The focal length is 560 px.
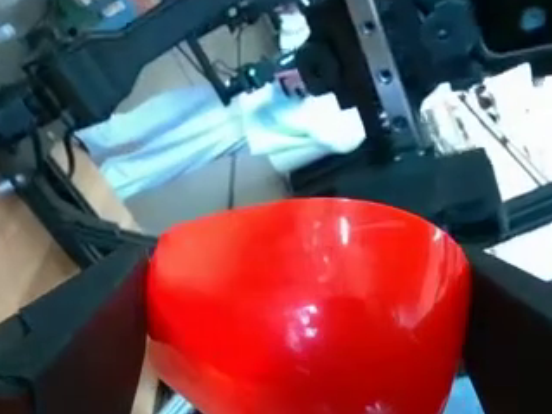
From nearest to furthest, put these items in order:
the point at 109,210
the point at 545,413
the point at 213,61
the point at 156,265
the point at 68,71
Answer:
the point at 545,413
the point at 156,265
the point at 68,71
the point at 109,210
the point at 213,61

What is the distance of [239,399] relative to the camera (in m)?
0.089

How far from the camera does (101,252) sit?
66.3 cm

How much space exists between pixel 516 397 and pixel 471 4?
0.600 ft

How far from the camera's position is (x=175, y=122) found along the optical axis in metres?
2.198

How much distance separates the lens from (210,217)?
0.333ft

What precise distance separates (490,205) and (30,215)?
521 millimetres

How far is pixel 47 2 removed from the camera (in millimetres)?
2521

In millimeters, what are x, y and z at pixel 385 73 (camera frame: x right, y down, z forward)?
(45, -55, 232)

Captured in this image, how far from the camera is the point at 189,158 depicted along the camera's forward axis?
226.0cm

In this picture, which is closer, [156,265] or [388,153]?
[156,265]

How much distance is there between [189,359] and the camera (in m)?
0.093

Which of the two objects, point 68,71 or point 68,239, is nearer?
point 68,71

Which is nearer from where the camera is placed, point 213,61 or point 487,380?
point 487,380

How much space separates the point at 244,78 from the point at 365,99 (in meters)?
1.629

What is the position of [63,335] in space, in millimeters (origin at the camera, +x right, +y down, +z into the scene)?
(-26, 16, 67)

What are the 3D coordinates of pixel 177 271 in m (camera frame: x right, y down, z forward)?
(-0.017, 0.011, 0.095)

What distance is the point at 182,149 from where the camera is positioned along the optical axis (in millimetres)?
2232

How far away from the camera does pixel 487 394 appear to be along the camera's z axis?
92 millimetres

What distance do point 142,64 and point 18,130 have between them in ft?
0.497

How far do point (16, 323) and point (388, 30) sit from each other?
0.196 metres

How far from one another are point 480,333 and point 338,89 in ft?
0.564

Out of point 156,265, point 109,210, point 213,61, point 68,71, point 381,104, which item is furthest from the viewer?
point 213,61
